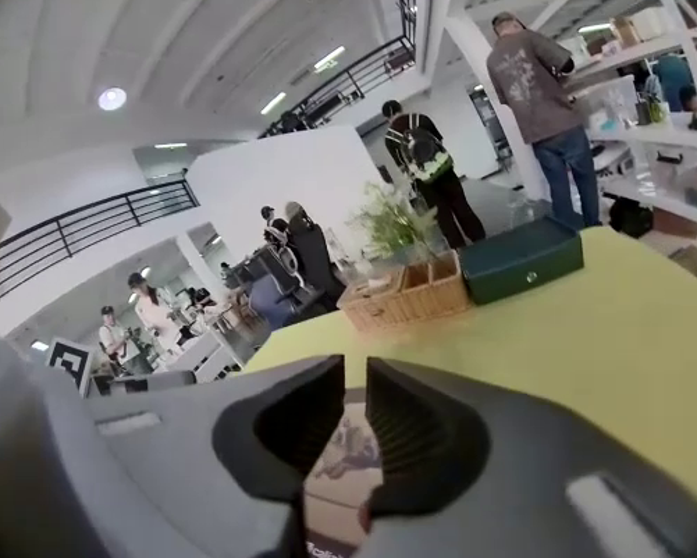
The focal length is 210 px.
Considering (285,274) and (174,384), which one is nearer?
(174,384)

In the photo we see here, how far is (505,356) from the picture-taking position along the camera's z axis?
284mm

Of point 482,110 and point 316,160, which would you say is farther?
point 482,110

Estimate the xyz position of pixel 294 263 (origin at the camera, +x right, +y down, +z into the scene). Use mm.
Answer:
(-927, -252, 3522)

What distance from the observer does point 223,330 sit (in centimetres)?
407.7

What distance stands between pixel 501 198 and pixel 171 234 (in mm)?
5994

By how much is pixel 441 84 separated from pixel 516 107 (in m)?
4.624

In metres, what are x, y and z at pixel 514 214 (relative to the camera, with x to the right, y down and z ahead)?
(1.929, -0.700, 1.977)

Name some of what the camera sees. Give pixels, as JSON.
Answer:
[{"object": "book", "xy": [342, 454]}]

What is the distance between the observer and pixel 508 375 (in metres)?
0.258

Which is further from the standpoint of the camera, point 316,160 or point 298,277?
point 298,277

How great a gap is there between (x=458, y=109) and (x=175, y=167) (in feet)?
23.881

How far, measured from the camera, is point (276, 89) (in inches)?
191.00

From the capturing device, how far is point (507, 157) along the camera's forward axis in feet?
13.140

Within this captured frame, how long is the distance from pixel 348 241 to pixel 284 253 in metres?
1.114

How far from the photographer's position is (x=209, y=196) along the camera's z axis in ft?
12.570

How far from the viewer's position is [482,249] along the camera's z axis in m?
0.429

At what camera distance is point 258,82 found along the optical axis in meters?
4.258
